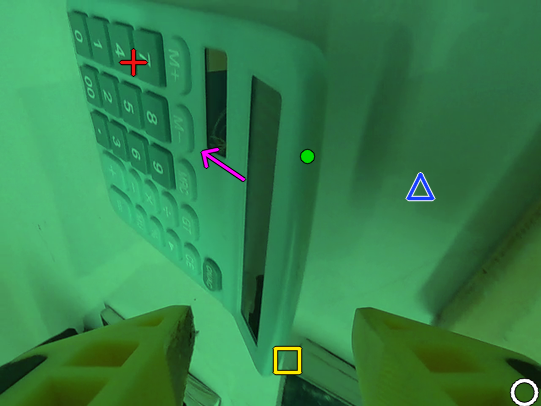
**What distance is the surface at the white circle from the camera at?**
around 2.2 inches

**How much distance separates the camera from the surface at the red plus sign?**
around 4.7 inches

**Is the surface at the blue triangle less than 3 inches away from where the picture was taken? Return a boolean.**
false

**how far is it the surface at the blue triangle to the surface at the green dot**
around 1.8 inches

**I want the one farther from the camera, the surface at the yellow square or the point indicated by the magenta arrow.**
the surface at the yellow square

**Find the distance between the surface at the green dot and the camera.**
around 3.1 inches

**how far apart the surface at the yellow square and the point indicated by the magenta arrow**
around 5.1 inches

